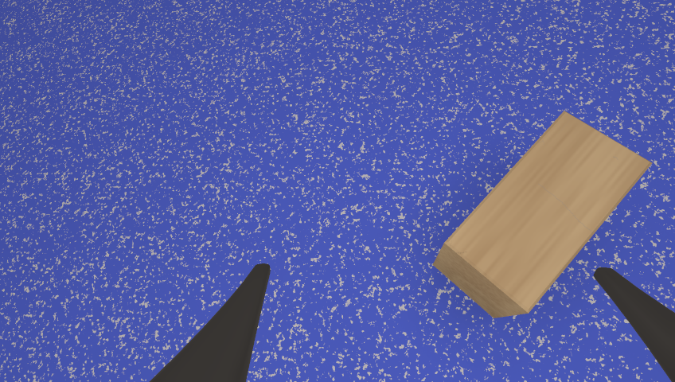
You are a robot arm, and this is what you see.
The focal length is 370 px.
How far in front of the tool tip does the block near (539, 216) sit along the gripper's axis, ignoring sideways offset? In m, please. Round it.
0.03m
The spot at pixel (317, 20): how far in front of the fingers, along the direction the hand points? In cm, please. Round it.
21cm
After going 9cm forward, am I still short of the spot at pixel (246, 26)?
Yes
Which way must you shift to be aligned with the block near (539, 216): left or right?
Right
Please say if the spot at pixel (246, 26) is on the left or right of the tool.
Left
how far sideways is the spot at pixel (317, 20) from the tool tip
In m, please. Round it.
0.05m left
